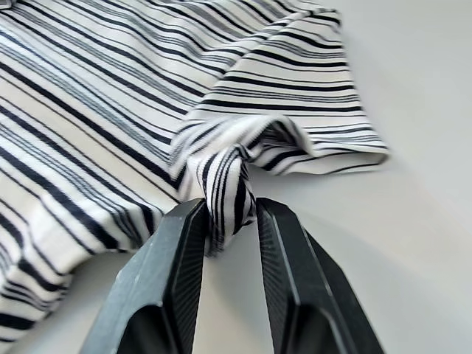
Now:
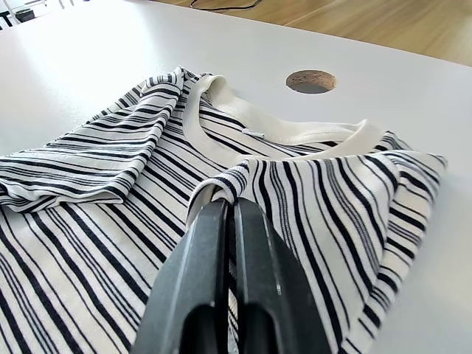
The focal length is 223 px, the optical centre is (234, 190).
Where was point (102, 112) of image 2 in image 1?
out of view
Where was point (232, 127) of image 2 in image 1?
out of view
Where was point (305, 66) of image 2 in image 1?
out of view
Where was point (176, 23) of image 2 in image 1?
out of view
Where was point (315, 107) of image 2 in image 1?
out of view
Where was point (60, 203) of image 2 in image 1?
out of view
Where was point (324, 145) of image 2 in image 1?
out of view
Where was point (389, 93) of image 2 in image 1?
out of view
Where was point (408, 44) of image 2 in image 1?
out of view
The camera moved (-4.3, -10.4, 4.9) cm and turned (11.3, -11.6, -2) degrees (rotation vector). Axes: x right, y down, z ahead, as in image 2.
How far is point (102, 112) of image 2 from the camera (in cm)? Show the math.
In image 1: out of view, so can't triangulate
Depth by eye ≈ 21.0 cm
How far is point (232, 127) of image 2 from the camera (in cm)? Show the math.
In image 1: out of view, so can't triangulate
Depth by eye ≈ 19.5 cm
